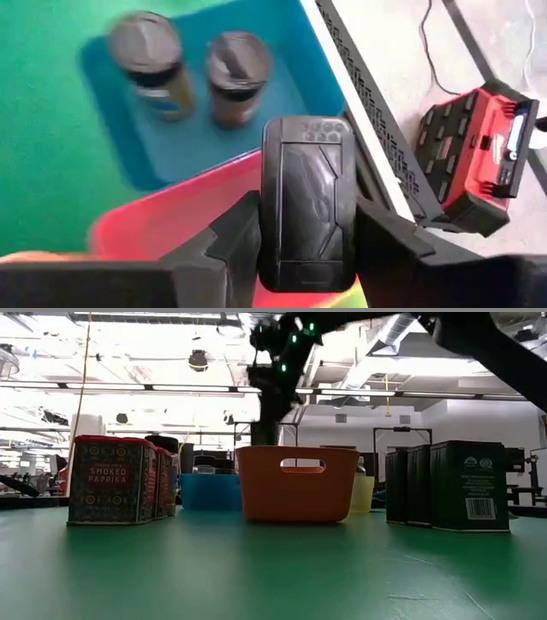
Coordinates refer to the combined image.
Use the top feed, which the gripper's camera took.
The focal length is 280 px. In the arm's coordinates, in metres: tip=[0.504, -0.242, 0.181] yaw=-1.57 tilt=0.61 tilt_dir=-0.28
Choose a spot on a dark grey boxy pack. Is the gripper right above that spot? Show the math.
Dark grey boxy pack: at (306, 201)
Spot straight below the gripper: (302, 202)
Error right in the image ≈ -0.005 m
Error up in the image ≈ -0.001 m
Image right, in the arm's axes = (cos(yaw), sin(yaw)) = (cos(-1.57), sin(-1.57)) = (0.001, -1.000)
Image up, in the arm's axes = (-sin(yaw), cos(yaw)) = (1.000, 0.001)
Move = error right × image right + error up × image up = -0.005 × (0.001, -1.000) + (-0.001) × (1.000, 0.001) = (-0.001, 0.005) m
Target = tip + move = (0.504, -0.242) + (-0.001, 0.005) = (0.503, -0.237) m
Distance to move = √((-0.001)² + 0.005²) = 0.005 m
Lined up (within 0.02 m)? 0.005 < 0.02, so yes
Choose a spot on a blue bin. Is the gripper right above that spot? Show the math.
Blue bin: at (196, 128)
Spot straight below the gripper: (302, 202)
Error right in the image ≈ -0.058 m
Error up in the image ≈ 0.082 m
Image right, in the arm's axes = (cos(yaw), sin(yaw)) = (cos(-1.57), sin(-1.57)) = (0.001, -1.000)
Image up, in the arm's axes = (-sin(yaw), cos(yaw)) = (1.000, 0.001)
Move = error right × image right + error up × image up = -0.058 × (0.001, -1.000) + 0.082 × (1.000, 0.001) = (0.082, 0.058) m
Target = tip + move = (0.504, -0.242) + (0.082, 0.058) = (0.586, -0.184) m
Distance to move = √(0.082² + 0.058²) = 0.100 m
Lined up (within 0.02 m)? 0.100 ≥ 0.02, so no
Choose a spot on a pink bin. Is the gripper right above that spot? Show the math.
Pink bin: at (162, 231)
Spot straight below the gripper: (302, 202)
Error right in the image ≈ -0.083 m
Error up in the image ≈ -0.018 m
Image right, in the arm's axes = (cos(yaw), sin(yaw)) = (cos(-1.57), sin(-1.57)) = (0.001, -1.000)
Image up, in the arm's axes = (-sin(yaw), cos(yaw)) = (1.000, 0.001)
Move = error right × image right + error up × image up = -0.083 × (0.001, -1.000) + (-0.018) × (1.000, 0.001) = (-0.018, 0.083) m
Target = tip + move = (0.504, -0.242) + (-0.018, 0.083) = (0.486, -0.159) m
Distance to move = √((-0.018)² + 0.083²) = 0.085 m
Lined up (within 0.02 m)? 0.085 ≥ 0.02, so no
